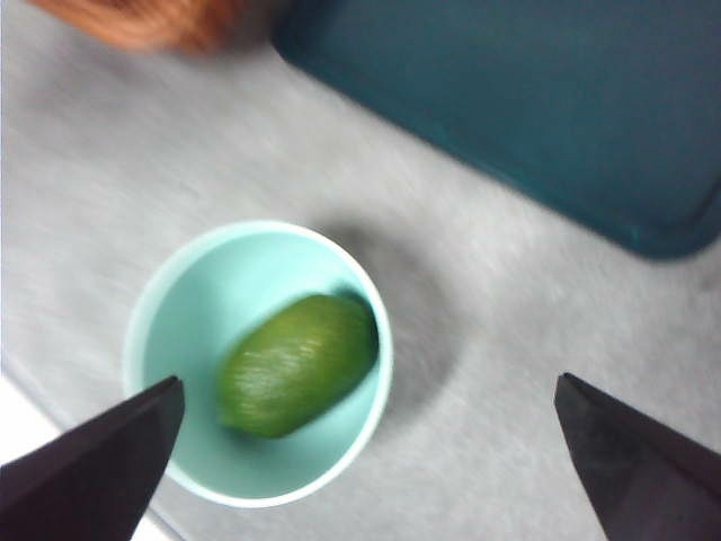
(1) If a hand at the photo's centre retreats from the dark teal tray seen at x=584, y=102, does it go right or left?
Solution: left
(2) Swinging the camera right or left would put the round teal ceramic bowl seen at x=246, y=269 farther from the centre of view. Which is it?
Solution: right
(3) To set a cup down right next to the woven brown wicker basket seen at x=136, y=25, which side of the image should it go on, right or left?
Solution: left
(4) If you faced the camera, which of your ears, right or left, would be nearer to the dark teal tray seen at x=584, y=102?
Solution: left
(5) Where would you grab the woven brown wicker basket seen at x=136, y=25, its right or left side, to pull it in toward the middle of the image?
Solution: right
